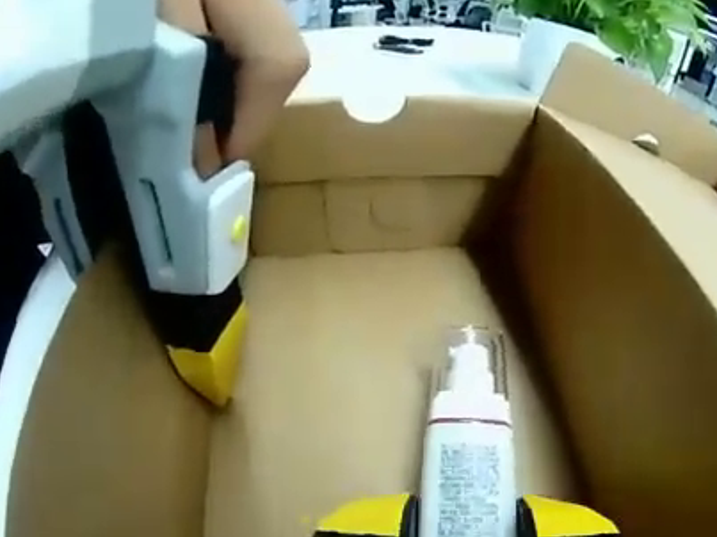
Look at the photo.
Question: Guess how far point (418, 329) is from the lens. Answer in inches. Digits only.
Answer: 7

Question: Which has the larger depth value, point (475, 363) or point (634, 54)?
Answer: point (634, 54)

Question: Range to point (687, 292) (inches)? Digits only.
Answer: 3

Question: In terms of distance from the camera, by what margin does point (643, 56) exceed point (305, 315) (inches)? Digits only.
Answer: 7

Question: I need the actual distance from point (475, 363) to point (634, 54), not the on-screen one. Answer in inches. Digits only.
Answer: 21

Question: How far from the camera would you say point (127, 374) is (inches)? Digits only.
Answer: 4

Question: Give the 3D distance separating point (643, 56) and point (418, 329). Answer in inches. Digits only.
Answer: 21

